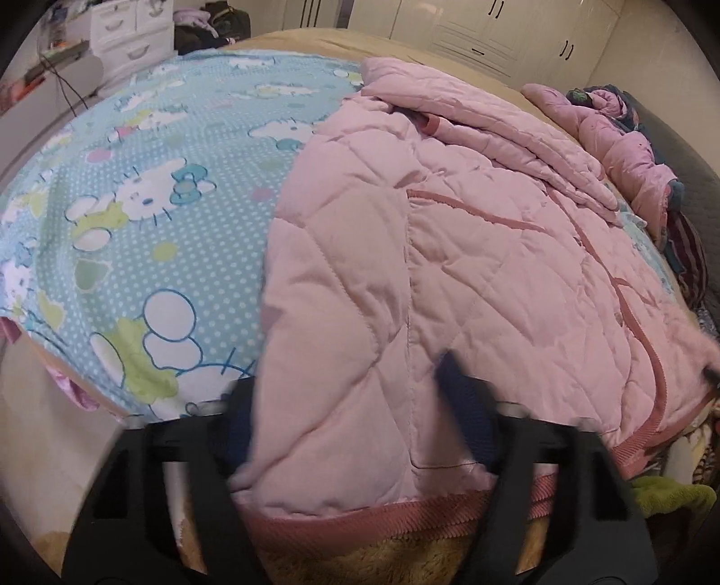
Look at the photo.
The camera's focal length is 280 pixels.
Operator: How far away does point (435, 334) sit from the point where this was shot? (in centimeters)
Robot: Around 12.2 cm.
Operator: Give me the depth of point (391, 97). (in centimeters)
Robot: Around 26.5 cm.
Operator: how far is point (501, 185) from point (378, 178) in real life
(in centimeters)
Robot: Around 15.0 cm.
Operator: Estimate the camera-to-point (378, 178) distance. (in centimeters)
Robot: Around 16.5 cm.
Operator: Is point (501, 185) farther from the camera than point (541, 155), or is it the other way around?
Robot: Point (541, 155).
